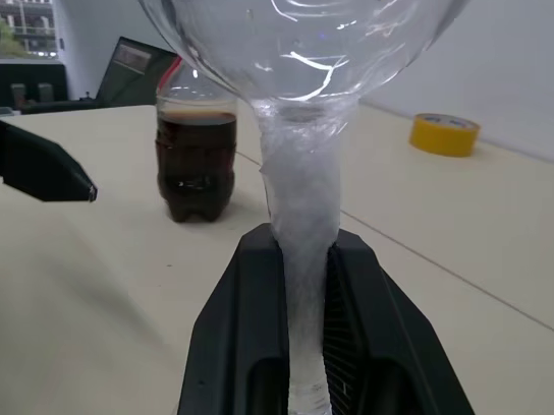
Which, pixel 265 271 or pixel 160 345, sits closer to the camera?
pixel 265 271

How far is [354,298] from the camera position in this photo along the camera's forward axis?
0.222ft

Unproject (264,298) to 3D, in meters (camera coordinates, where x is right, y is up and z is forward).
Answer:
(-0.002, -0.015, 0.066)

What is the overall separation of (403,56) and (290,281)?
5.4 cm

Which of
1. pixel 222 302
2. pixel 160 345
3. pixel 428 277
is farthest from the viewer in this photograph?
pixel 428 277

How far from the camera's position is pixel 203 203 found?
1.029 feet

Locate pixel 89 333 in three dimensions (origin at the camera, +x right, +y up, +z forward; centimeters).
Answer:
(-10.0, -6.7, 20.8)

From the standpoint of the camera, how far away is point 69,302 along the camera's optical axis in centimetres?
22.8

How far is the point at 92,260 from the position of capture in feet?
0.876

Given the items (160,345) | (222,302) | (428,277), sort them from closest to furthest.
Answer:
(222,302) → (160,345) → (428,277)

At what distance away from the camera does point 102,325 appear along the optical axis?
8.43 inches

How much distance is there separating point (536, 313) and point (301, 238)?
254mm

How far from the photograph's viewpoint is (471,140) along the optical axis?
543 mm

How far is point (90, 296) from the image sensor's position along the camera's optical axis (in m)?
0.234

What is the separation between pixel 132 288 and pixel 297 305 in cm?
19.0

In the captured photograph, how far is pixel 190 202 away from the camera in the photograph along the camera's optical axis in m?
0.309

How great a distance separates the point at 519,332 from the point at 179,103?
0.265m

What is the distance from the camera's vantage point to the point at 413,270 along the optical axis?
0.297m

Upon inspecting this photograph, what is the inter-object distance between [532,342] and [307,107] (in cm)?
23.7

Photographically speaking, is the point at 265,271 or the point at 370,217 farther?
the point at 370,217

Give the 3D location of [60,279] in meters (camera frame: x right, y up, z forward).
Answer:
(-0.136, -0.045, 0.246)

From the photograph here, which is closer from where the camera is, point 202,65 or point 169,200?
point 202,65
